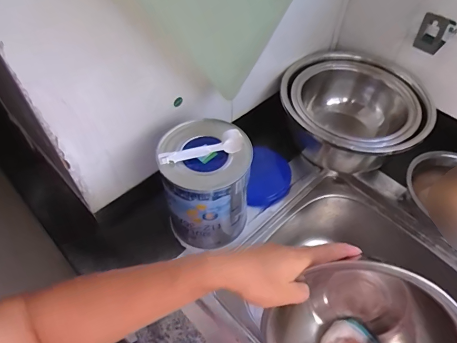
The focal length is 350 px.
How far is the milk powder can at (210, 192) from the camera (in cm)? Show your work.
Opposite edges: (203, 119), (203, 249)
Physical size ≈ 18.6 cm
Size in the image = 249 - 119 = 130 px
Distance from the camera = focal length · physical size / size in the image = 350 · 18.6 / 130 = 50.1 cm
